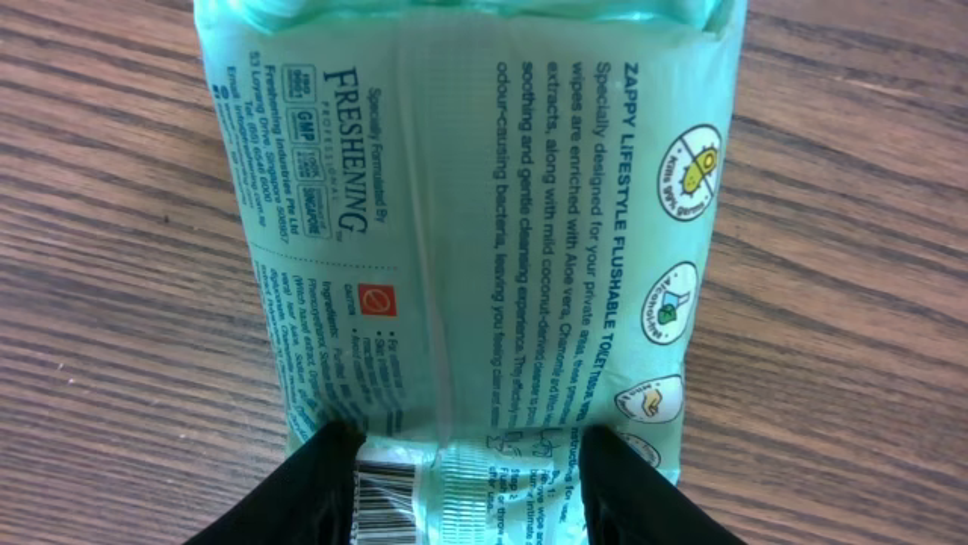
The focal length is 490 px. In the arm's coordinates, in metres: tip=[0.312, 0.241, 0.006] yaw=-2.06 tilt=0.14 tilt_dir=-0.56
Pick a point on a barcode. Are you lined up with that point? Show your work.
Barcode: at (378, 491)
Going straight down, the gripper lands at: (478, 450)
Offset right in the picture ≈ -0.019 m
Offset up in the picture ≈ -0.005 m
Picture right, in the arm's axes = (cos(yaw), sin(yaw)) = (cos(-2.06), sin(-2.06)) = (-0.470, -0.883)
Picture up, in the arm's axes = (-sin(yaw), cos(yaw)) = (0.883, -0.470)
Move = offset right × picture right + offset up × picture up = -0.019 × (-0.470, -0.883) + (-0.005) × (0.883, -0.470) = (0.005, 0.019) m
New position = tip + move = (0.312, 0.241) + (0.005, 0.019) = (0.317, 0.260) m
Distance to move = √(0.005² + 0.019²) = 0.01965 m
Lined up (within 0.02 m)? 0.01965 < 0.02, so yes
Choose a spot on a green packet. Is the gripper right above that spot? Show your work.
Green packet: at (475, 143)
Going straight down, the gripper lands at: (478, 450)
Offset right in the picture ≈ 0.000 m
Offset up in the picture ≈ 0.058 m
Picture right, in the arm's axes = (cos(yaw), sin(yaw)) = (cos(-2.06), sin(-2.06)) = (-0.470, -0.883)
Picture up, in the arm's axes = (-sin(yaw), cos(yaw)) = (0.883, -0.470)
Move = offset right × picture right + offset up × picture up = 0.000 × (-0.470, -0.883) + 0.058 × (0.883, -0.470) = (0.051, -0.027) m
New position = tip + move = (0.312, 0.241) + (0.051, -0.027) = (0.363, 0.214) m
Distance to move = √(0.051² + (-0.027)²) = 0.058 m
Lined up (within 0.02 m)? 0.058 ≥ 0.02, so no
